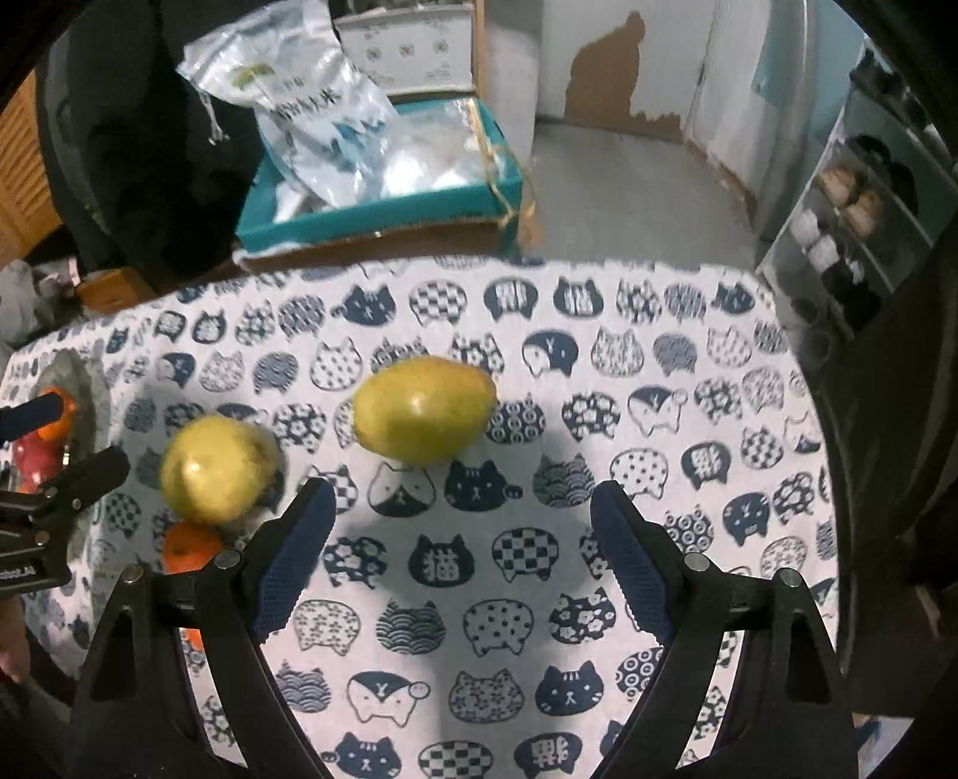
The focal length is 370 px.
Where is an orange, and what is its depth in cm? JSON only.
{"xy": [191, 545], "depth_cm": 16.2}
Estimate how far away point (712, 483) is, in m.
0.205
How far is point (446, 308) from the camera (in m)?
0.264
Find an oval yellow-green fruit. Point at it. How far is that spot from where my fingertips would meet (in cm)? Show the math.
Where the fingertips would meet: at (466, 489), depth ~ 12.9 cm
Oval yellow-green fruit: at (420, 409), depth ~ 18.7 cm
Forward = object depth - fingertip depth = 18.7 - 12.9 = 5.8 cm
Right of the fingertips ~ -2.3 cm
Down from the fingertips ~ -2.5 cm
Distance = sqrt(forward**2 + right**2 + down**2) = sqrt(5.8**2 + (-2.3)**2 + (-2.5)**2) = 6.7 cm
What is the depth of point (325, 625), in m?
0.178
